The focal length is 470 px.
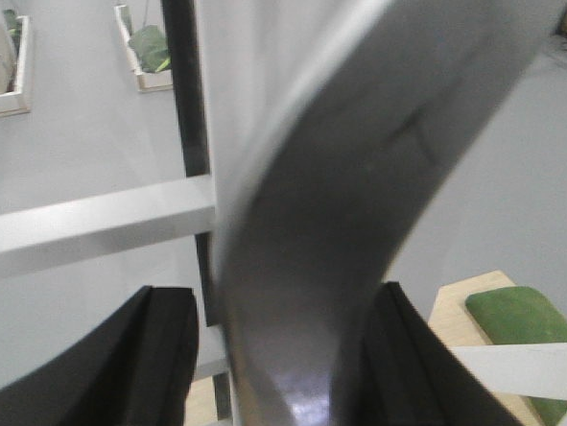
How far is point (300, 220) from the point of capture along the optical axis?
77mm

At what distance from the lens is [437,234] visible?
0.199 meters

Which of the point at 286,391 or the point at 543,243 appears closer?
the point at 286,391

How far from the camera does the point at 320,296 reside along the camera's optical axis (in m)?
0.085

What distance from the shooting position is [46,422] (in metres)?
0.065

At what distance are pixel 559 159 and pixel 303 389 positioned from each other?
7.398ft

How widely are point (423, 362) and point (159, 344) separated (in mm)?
51

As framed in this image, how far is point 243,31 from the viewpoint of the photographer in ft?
0.342

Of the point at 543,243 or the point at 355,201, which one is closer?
the point at 355,201

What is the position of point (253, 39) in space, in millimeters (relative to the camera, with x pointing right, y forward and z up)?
(-7, 106, 39)

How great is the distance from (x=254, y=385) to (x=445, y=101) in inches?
2.71

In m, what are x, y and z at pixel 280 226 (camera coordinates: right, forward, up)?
(-0.001, 0.078, -0.002)

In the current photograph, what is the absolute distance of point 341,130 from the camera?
0.228ft

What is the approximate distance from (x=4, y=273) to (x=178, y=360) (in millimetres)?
88

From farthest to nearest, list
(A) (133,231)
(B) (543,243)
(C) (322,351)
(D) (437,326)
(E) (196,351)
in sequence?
(B) (543,243) → (D) (437,326) → (A) (133,231) → (E) (196,351) → (C) (322,351)

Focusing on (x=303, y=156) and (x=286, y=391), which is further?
(x=286, y=391)

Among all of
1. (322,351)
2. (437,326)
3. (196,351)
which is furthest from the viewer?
(437,326)

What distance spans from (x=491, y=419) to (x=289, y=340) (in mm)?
36

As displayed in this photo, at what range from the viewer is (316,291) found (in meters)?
0.084

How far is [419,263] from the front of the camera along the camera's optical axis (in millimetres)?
207

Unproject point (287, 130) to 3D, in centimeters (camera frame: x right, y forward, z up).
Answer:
(0.1, 7.1, 1.3)

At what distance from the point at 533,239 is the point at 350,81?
1.812m

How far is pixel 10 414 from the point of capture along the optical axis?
67mm
